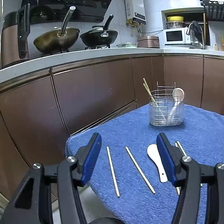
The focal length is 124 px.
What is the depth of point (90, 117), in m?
0.62
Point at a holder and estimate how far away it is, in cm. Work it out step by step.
Location: (166, 111)
Edge pixels: (148, 103), (183, 103)
Size in the image = 183 - 148 = 35 px
Physical size ≈ 13.8 cm
Depth = focal length · physical size / size in the image = 124 · 13.8 / 35 = 48.9 cm
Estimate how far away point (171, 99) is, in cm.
47.9
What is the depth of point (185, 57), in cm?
111.7
